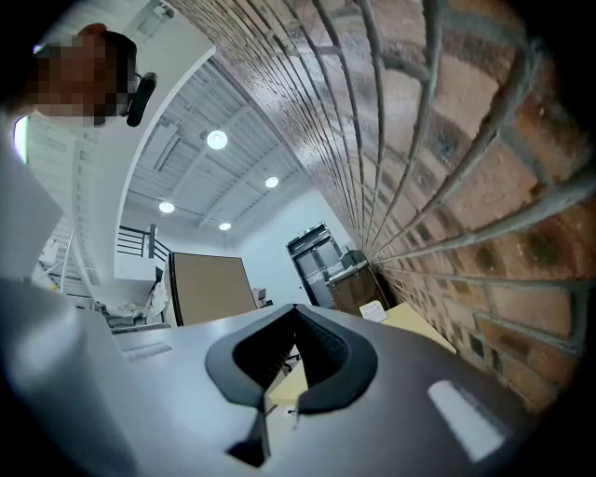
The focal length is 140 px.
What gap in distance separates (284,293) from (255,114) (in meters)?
6.410

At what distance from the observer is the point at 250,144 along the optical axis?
4304 mm

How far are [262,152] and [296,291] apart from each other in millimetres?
5527

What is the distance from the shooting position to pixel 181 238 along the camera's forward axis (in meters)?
4.891

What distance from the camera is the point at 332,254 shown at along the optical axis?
203.29 inches

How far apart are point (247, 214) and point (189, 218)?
285.4 cm

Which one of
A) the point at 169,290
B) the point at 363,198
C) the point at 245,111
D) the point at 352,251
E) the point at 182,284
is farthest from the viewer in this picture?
the point at 245,111

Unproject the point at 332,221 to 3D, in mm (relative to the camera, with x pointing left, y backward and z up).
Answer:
(-1408, -5339, 558)

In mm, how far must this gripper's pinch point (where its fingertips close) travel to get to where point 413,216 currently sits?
277

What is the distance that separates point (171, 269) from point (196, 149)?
4.446m

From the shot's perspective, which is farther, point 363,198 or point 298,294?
point 298,294

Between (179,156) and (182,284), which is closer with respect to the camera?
(182,284)

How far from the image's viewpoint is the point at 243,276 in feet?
5.719

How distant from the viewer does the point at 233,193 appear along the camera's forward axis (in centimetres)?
541.2

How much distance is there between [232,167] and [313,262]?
15.755ft

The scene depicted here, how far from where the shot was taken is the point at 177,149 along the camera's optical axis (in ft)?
10.354

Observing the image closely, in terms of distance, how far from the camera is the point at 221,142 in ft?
9.738

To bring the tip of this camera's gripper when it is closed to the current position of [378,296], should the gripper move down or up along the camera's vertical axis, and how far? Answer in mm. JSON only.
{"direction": "down", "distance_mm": 460}

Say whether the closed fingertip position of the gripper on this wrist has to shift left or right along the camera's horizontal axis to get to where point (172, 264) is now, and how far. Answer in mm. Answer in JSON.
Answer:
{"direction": "left", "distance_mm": 1165}

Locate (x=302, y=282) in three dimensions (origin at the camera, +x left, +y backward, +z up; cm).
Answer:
(-21.4, -533.1, -185.0)

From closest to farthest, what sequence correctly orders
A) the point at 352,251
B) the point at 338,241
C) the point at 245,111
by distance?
1. the point at 352,251
2. the point at 245,111
3. the point at 338,241

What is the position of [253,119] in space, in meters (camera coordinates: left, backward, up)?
(1.354, -3.583, 3.658)

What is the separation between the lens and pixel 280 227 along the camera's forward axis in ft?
20.220

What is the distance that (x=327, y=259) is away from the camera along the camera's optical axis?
521.9 cm

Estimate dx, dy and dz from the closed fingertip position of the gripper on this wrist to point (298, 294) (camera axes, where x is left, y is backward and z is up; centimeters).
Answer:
(-7.5, -517.8, -228.8)

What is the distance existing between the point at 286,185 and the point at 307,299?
5.126m
